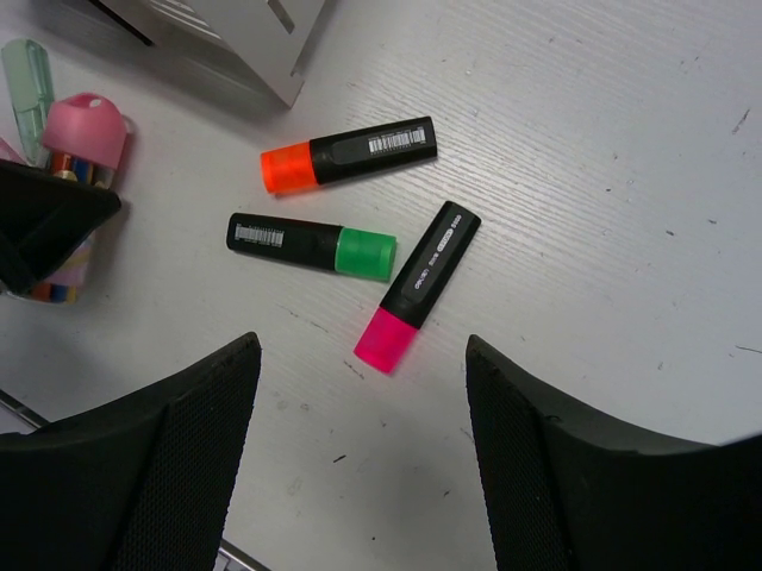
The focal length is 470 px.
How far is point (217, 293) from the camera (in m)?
0.303
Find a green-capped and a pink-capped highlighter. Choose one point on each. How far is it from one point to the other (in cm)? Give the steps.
Green-capped: pixel (363, 252), depth: about 26.9 cm
Pink-capped highlighter: pixel (406, 306), depth: about 26.5 cm
Offset in the image plane: about 3.9 cm
Depth offset = 26.9 - 26.5 = 0.4 cm
Distance = sqrt(offset in the image plane^2 + depth offset^2) = sqrt(3.9^2 + 0.4^2) = 3.9 cm
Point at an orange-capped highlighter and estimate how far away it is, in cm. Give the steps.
Location: (307, 165)
Opposite edges: (262, 176), (434, 133)
Apparent size = sqrt((434 - 262)^2 + (176 - 133)^2) = 177 px
Physical size: about 10.5 cm
Depth = focal length * physical size / apparent size = 470 * 10.5 / 177 = 27.9 cm
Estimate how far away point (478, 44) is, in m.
0.271
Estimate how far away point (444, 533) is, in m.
0.280
